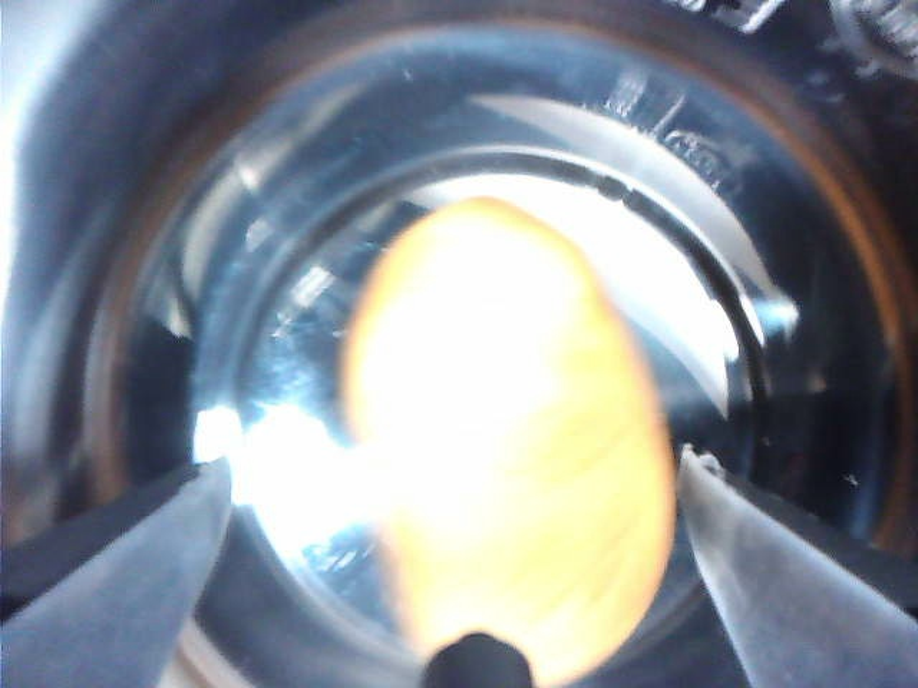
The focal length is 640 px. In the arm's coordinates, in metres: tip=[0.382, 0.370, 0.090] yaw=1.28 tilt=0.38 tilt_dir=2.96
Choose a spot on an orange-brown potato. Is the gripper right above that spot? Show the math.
Orange-brown potato: pixel (502, 430)
Spot straight below the gripper: (469, 466)
Error right in the picture ≈ 0.006 m
Error up in the picture ≈ 0.011 m
Picture right, in the arm's axes = (cos(yaw), sin(yaw)) = (cos(1.28), sin(1.28)) = (0.287, 0.958)
Picture up, in the arm's axes = (-sin(yaw), cos(yaw)) = (-0.958, 0.287)
Move = error right × picture right + error up × picture up = 0.006 × (0.287, 0.958) + 0.011 × (-0.958, 0.287) = (-0.009, 0.009) m
Target = tip + move = (0.382, 0.370) + (-0.009, 0.009) = (0.373, 0.379) m
Distance to move = √((-0.009)² + 0.009²) = 0.013 m
Lined up (within 0.02 m)? 0.013 < 0.02, so yes
